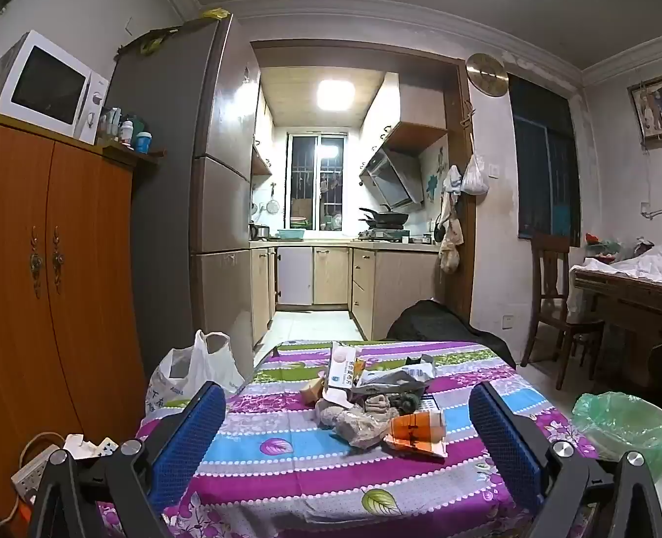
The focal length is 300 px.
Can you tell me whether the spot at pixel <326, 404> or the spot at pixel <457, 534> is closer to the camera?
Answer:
The spot at pixel <457, 534>.
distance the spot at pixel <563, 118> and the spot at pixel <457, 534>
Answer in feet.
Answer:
Around 9.5 ft.
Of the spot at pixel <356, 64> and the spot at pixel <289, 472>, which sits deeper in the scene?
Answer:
The spot at pixel <356, 64>.
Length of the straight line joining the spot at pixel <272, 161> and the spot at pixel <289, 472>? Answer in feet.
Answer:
Around 12.5 ft.
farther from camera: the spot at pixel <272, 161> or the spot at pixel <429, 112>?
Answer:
The spot at pixel <272, 161>.
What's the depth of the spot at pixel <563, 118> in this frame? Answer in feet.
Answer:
Around 5.8 ft.
